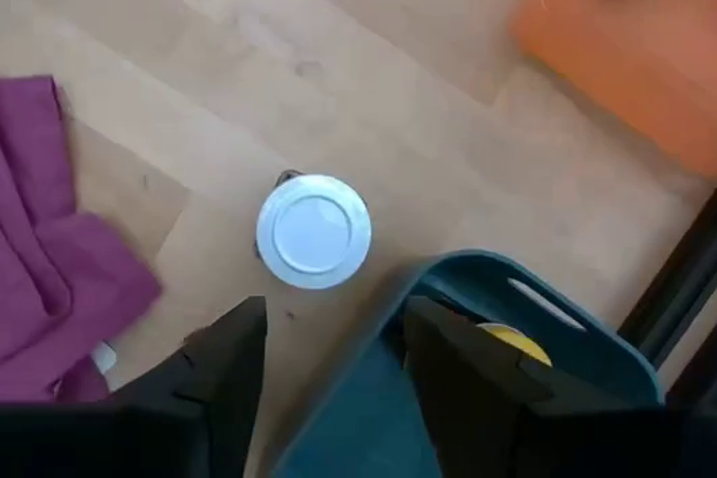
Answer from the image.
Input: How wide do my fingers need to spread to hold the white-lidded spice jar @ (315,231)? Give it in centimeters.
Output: 4.5 cm or so.
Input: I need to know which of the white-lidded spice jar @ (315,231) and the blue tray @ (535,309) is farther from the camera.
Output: The blue tray, it's more distant.
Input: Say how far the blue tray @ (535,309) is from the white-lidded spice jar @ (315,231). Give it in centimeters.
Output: Around 16.8 cm, point to point.
